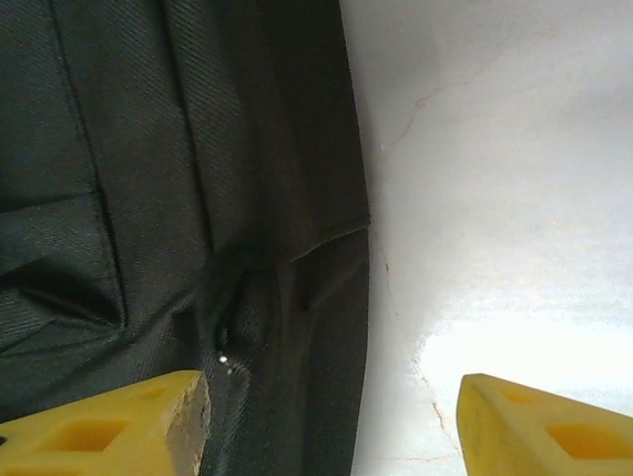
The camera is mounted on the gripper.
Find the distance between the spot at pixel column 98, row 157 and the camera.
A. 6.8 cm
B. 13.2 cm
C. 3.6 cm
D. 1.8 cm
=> B.
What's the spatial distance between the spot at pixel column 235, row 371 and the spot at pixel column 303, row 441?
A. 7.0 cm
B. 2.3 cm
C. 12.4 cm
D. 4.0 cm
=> A.
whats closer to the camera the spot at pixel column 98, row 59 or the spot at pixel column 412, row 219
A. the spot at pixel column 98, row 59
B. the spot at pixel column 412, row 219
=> A.
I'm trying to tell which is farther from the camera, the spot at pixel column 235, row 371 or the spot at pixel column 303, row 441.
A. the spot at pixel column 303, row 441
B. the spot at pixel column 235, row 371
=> A.
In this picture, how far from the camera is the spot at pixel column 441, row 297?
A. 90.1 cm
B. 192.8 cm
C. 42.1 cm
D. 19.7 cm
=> D.
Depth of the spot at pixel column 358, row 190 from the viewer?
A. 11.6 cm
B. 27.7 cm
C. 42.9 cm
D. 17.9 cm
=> D.
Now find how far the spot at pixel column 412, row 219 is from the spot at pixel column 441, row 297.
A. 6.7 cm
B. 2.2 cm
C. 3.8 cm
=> C.
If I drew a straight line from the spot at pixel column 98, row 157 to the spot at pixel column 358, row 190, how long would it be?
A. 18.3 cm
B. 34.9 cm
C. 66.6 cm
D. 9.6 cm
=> D.
